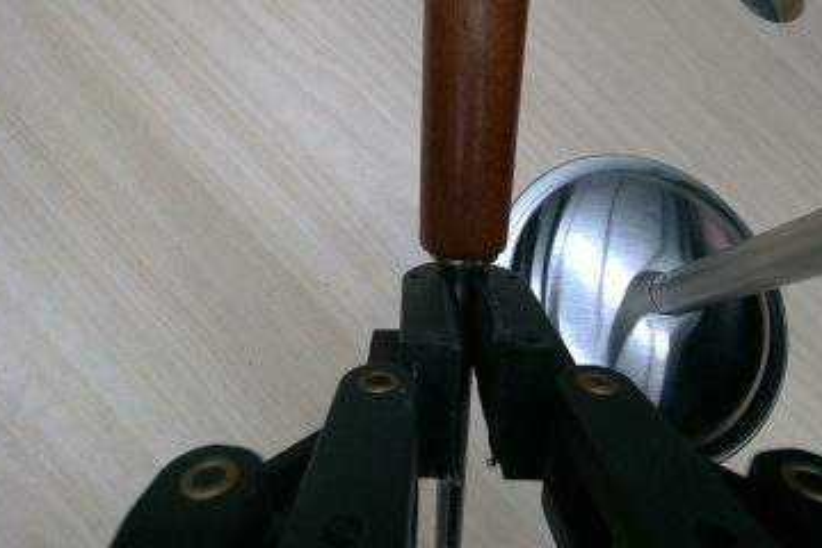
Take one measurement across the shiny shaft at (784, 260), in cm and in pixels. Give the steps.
Actual size ≈ 1.7 cm
Edge pixels: (772, 229), (793, 282)
Size in the image = sqrt((793 - 772)^2 + (282 - 229)^2) = 57 px
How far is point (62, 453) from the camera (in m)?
0.173
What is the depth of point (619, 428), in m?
0.062
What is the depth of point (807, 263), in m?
0.145
